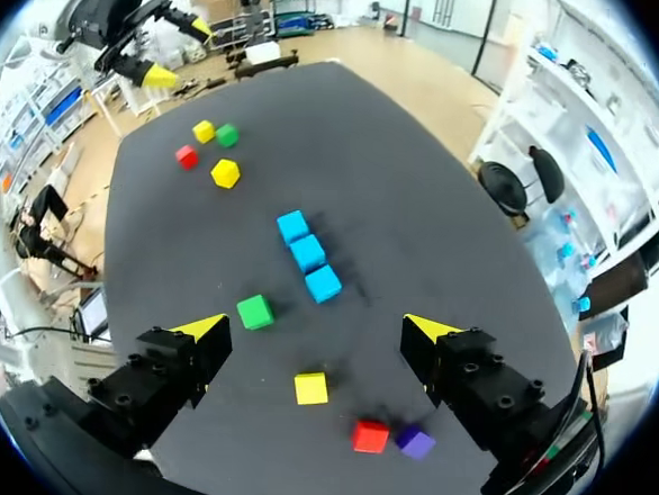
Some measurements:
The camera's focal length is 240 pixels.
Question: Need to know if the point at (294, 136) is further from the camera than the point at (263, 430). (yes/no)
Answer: yes

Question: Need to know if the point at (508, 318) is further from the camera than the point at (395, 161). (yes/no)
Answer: no

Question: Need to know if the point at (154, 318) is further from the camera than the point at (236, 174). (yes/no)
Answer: no

